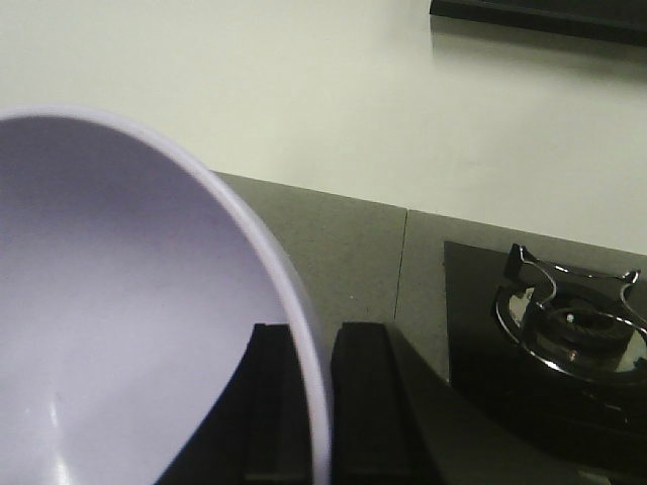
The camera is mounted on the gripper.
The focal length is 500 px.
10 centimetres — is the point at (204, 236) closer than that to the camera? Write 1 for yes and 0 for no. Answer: 0
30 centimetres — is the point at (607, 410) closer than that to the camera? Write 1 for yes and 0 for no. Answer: 0
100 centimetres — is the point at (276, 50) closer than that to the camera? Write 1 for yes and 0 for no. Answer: 1
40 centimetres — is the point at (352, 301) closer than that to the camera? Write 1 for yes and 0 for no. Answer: 0
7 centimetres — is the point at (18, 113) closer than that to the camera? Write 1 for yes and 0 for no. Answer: 0
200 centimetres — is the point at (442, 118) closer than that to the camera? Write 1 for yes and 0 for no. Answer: 1
